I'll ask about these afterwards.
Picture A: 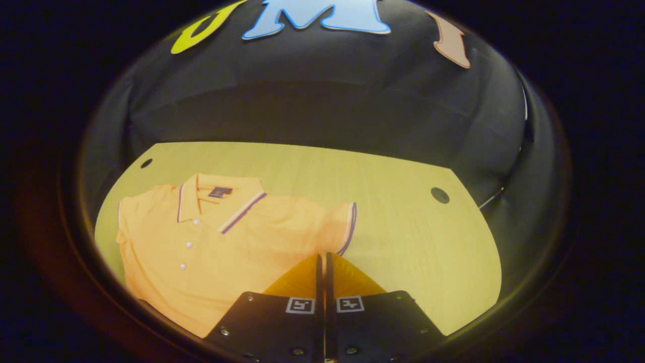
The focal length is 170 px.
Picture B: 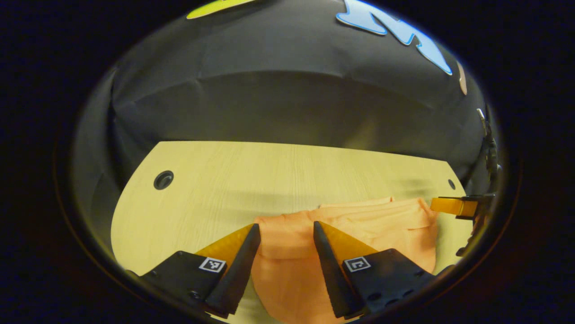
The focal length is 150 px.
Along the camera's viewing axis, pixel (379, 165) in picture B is 31.9 centimeters out.
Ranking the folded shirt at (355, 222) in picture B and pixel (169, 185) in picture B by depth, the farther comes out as pixel (169, 185) in picture B.
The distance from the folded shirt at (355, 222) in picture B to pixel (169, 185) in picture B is 36.1 centimeters.
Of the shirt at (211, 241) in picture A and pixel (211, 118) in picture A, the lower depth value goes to the shirt at (211, 241) in picture A.
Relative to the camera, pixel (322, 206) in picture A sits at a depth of 26.5 centimeters.
